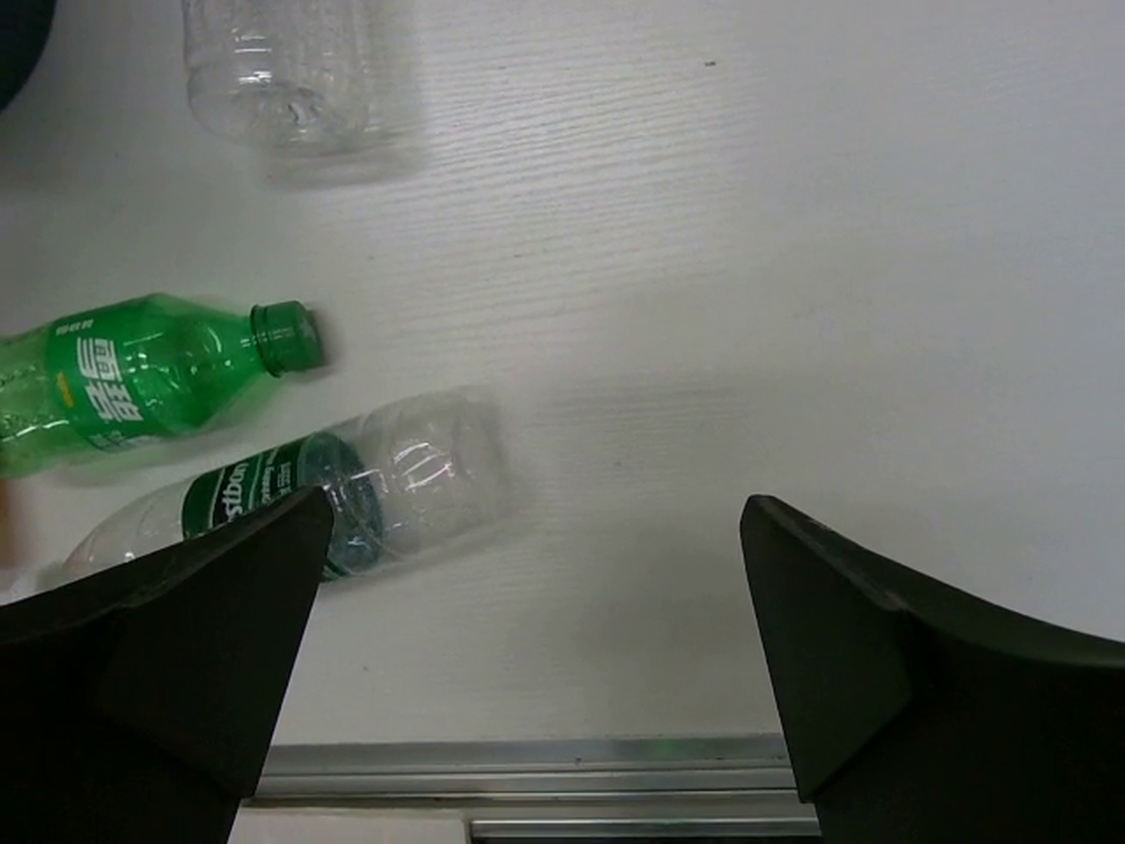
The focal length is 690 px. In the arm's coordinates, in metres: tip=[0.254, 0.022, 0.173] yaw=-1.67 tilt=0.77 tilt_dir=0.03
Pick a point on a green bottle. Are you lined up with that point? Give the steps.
Green bottle: pixel (130, 373)
Going straight down, the gripper lands at: (594, 426)
Gap right in the picture: about -0.181 m
Gap up in the picture: about 0.023 m
Picture right, in the arm's axes = (cos(yaw), sin(yaw)) = (cos(-1.67), sin(-1.67)) = (-0.099, -0.995)
Picture up, in the arm's axes = (-sin(yaw), cos(yaw)) = (0.995, -0.099)
Move = gap right * picture right + gap up * picture up = -0.181 * (-0.099, -0.995) + 0.023 * (0.995, -0.099) = (0.041, 0.178) m
Target = tip + move = (0.254, 0.022) + (0.041, 0.178) = (0.295, 0.200) m
Distance to move = sqrt(0.041^2 + 0.178^2) = 0.183 m
Lined up (within 0.02 m)? 0.183 >= 0.02, so no
